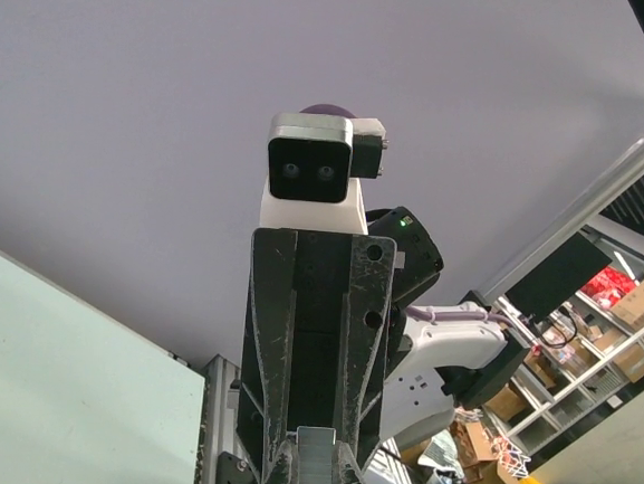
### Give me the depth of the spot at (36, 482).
about 15.0 inches

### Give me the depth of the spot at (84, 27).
about 22.4 inches

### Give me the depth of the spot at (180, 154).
about 26.0 inches

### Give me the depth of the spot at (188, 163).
about 26.3 inches

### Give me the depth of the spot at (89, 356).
about 19.3 inches

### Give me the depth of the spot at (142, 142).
about 25.3 inches

